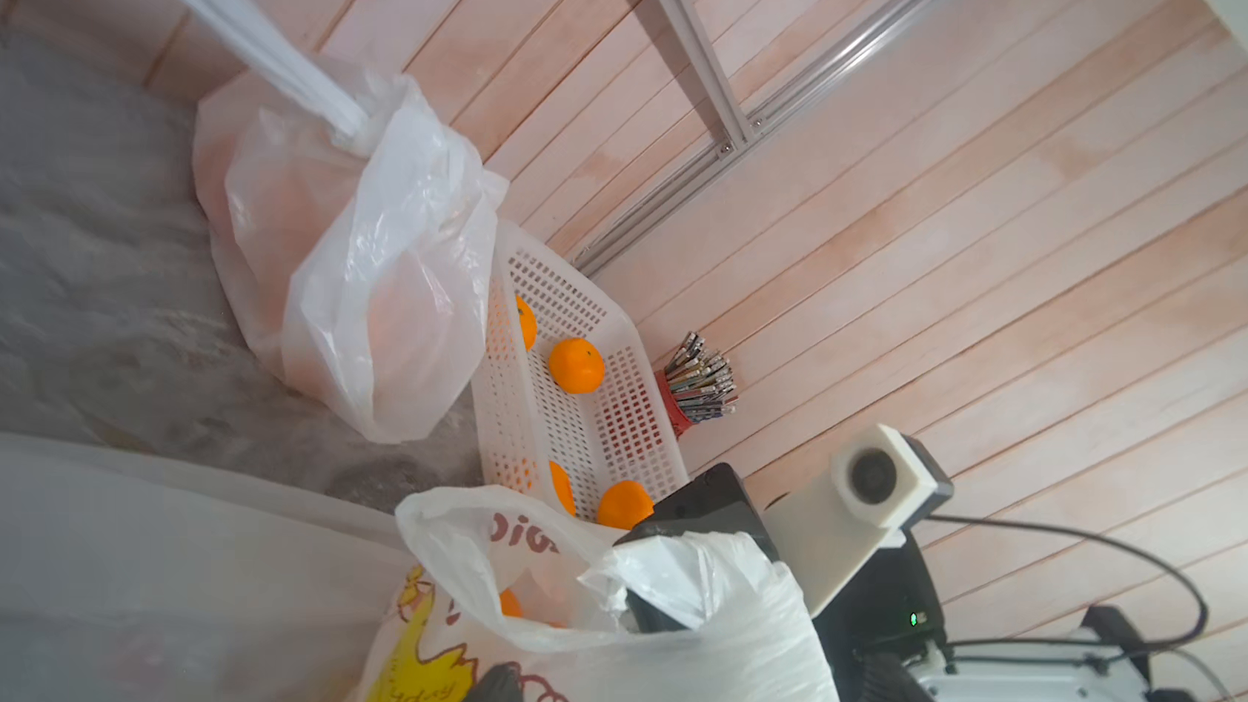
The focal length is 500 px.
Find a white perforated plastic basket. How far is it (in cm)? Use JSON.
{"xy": [602, 432], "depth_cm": 68.2}
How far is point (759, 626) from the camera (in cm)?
15.7
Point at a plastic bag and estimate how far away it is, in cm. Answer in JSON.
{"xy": [336, 191], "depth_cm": 31.1}
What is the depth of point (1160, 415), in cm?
63.4
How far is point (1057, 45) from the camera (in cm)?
67.5
